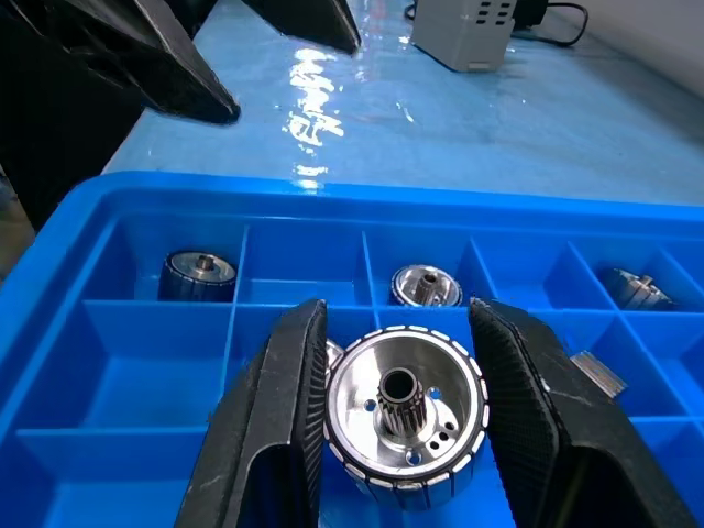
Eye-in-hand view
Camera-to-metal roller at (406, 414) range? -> 88mm
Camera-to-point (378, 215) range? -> 189mm
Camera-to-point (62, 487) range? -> 129mm
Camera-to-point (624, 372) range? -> 174mm
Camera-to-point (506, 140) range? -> 378mm
